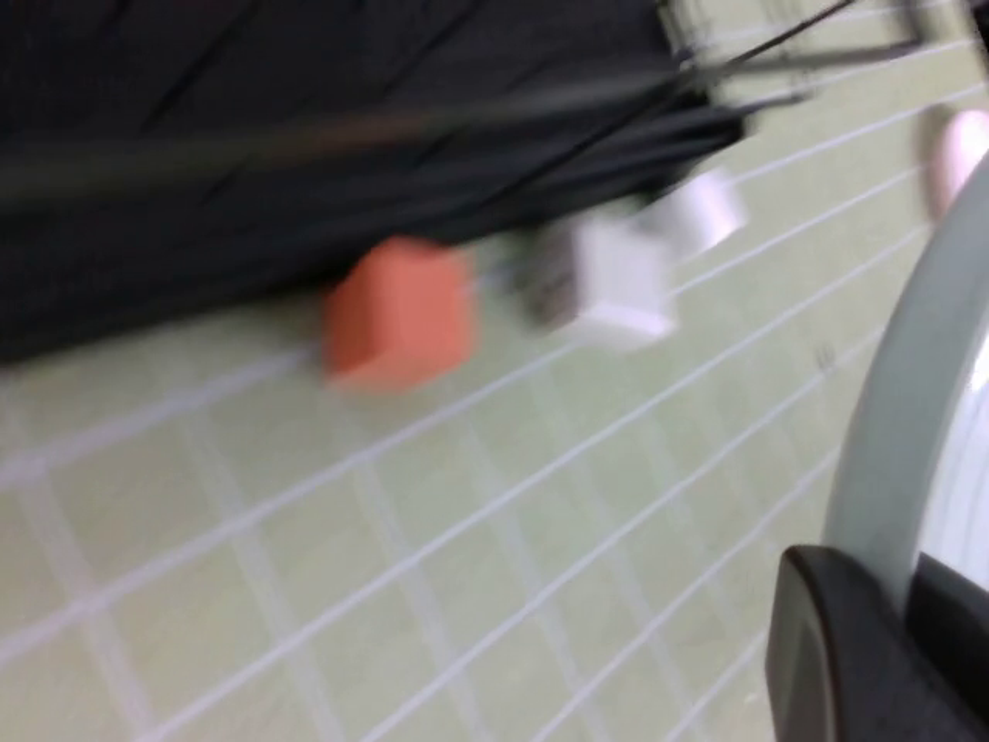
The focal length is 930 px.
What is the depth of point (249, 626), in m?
0.30
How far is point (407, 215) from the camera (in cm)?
35.3
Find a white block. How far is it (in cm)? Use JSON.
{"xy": [598, 289], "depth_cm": 41.1}
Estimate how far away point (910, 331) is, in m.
0.11
